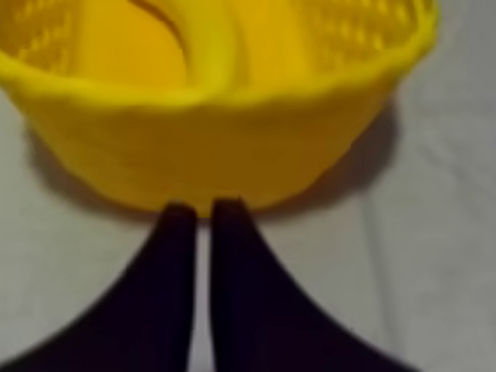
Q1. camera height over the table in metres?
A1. 0.282m

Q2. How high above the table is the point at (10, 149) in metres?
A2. 0.000m

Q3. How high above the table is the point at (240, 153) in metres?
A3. 0.069m

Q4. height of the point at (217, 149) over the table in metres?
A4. 0.075m

